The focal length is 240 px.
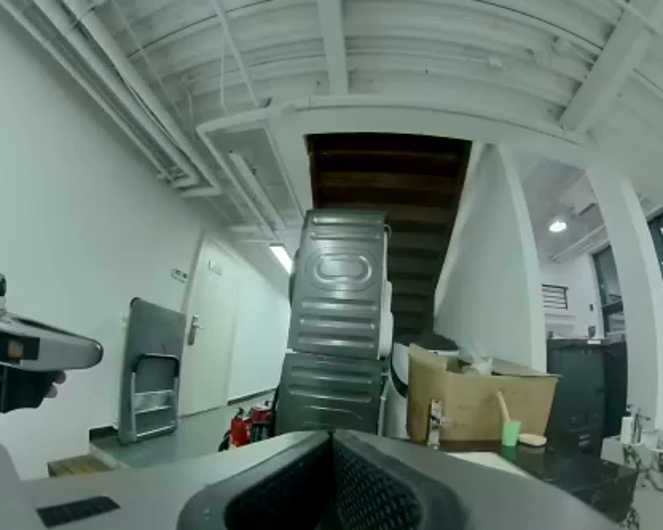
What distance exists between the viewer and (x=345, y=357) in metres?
1.118

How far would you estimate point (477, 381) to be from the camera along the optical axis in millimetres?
765

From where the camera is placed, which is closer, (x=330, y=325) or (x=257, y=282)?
(x=330, y=325)

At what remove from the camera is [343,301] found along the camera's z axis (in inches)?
48.43

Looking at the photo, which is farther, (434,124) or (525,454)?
(434,124)

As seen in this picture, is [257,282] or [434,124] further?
[257,282]

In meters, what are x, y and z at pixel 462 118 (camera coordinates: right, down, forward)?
(0.839, -0.991, 1.406)

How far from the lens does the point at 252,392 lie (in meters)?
3.478

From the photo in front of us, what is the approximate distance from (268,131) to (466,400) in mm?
2055

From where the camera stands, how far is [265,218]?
9.479 feet

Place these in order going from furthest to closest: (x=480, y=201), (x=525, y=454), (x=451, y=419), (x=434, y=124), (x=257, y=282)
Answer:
(x=257, y=282)
(x=480, y=201)
(x=434, y=124)
(x=451, y=419)
(x=525, y=454)

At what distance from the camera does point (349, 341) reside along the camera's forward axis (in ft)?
3.763

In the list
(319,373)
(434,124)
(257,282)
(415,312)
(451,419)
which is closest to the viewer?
(451,419)

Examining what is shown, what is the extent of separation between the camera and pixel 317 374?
1097 millimetres

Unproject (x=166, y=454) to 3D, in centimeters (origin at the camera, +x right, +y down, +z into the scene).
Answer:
(-119.2, 127.5, 116.2)

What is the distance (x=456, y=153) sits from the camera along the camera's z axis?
1.789 meters

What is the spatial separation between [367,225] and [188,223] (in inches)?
80.28

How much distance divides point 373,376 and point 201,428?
1.901 meters

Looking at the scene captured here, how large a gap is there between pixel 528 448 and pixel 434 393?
420 mm

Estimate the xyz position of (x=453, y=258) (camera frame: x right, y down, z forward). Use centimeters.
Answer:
(120.3, -9.4, 226.9)

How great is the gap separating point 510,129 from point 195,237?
9.856 ft

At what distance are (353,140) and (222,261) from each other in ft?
7.034

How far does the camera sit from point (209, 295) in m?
2.730
